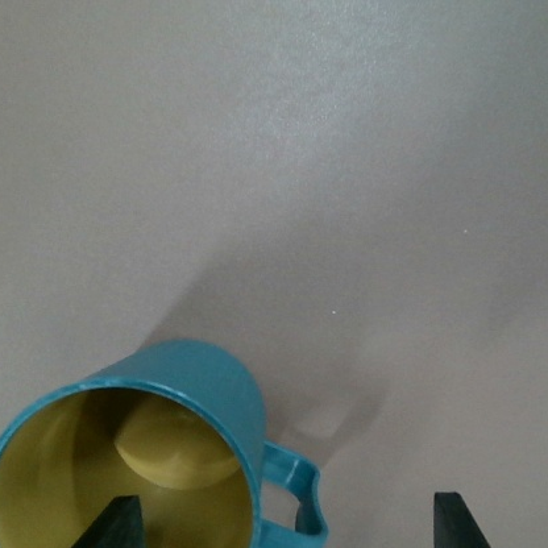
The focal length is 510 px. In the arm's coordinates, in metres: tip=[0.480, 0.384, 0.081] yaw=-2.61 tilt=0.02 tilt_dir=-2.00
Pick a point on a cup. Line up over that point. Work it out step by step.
Cup: at (165, 427)
Going straight down, the gripper lands at: (295, 426)
Offset right in the picture ≈ -0.056 m
Offset up in the picture ≈ 0.005 m
Picture right, in the arm's axes = (cos(yaw), sin(yaw)) = (cos(-2.61), sin(-2.61)) = (-0.862, -0.507)
Picture up, in the arm's axes = (-sin(yaw), cos(yaw)) = (0.507, -0.862)
Move = offset right × picture right + offset up × picture up = -0.056 × (-0.862, -0.507) + 0.005 × (0.507, -0.862) = (0.051, 0.024) m
Target = tip + move = (0.480, 0.384) + (0.051, 0.024) = (0.531, 0.408) m
Length of the move = √(0.051² + 0.024²) = 0.056 m
Lined up before moving (within 0.02 m)? 0.056 ≥ 0.02, so no
